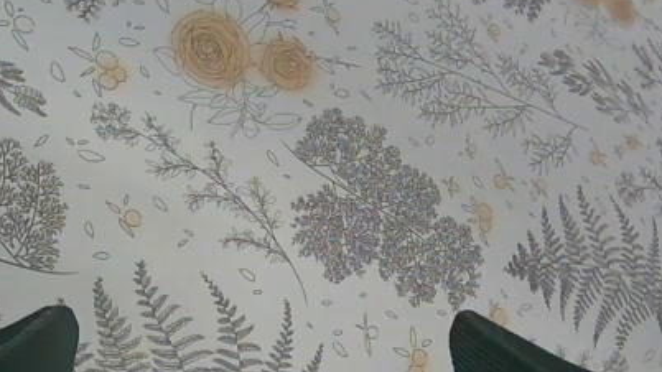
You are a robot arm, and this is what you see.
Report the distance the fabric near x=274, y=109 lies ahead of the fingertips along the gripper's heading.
6.9 inches

